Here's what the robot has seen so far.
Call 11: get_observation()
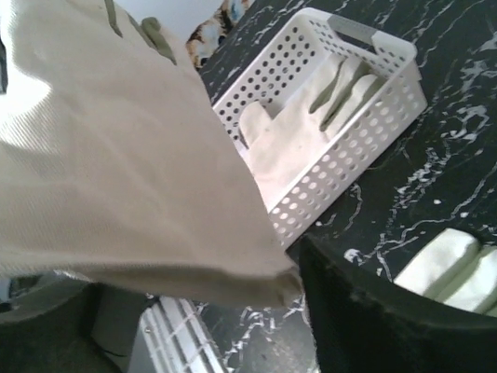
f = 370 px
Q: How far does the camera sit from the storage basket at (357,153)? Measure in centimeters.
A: 39.7 centimetres.
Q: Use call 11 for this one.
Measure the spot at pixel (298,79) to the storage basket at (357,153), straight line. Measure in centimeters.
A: 19.4 centimetres.
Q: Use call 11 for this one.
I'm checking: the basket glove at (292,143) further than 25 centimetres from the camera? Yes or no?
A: Yes.
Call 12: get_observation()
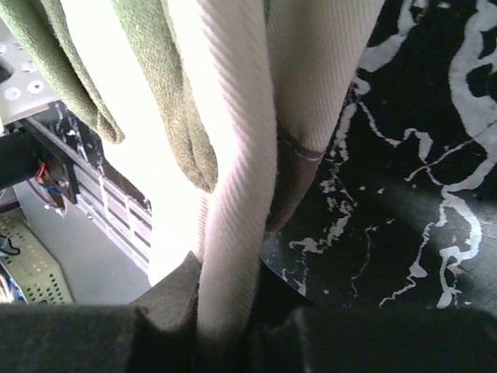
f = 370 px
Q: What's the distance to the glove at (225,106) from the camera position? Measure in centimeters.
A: 6.9 centimetres.
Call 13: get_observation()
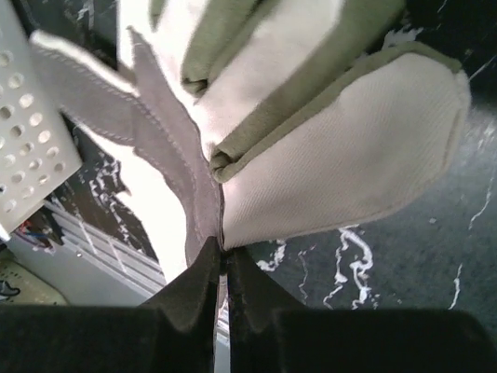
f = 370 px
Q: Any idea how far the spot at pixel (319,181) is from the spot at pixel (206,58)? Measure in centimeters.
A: 6.3 centimetres.
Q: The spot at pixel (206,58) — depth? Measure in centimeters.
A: 13.3 centimetres.
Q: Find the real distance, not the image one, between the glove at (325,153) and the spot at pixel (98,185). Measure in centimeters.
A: 26.4 centimetres.
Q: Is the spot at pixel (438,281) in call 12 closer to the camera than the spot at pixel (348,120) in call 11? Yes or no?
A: Yes.
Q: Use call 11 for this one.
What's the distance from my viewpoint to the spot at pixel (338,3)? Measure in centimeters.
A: 58.6 centimetres.
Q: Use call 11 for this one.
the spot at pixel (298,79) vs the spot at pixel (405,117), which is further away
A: The spot at pixel (298,79).
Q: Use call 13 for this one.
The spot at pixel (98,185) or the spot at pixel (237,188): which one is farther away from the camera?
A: The spot at pixel (98,185).
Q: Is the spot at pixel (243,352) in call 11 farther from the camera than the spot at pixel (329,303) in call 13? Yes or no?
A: Yes.
